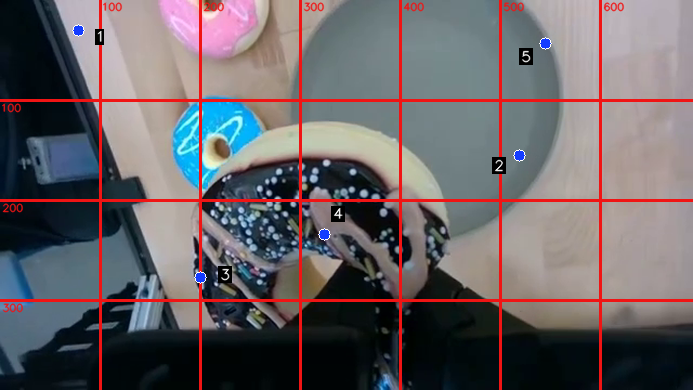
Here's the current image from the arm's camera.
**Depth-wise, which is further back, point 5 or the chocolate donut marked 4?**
Point 5.

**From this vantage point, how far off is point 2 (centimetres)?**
26.2 centimeters.

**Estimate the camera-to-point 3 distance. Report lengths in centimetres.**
10.1 centimeters.

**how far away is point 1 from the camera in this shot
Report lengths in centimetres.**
29.6 centimeters.

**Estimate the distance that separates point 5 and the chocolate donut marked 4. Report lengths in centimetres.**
25.4 centimeters.

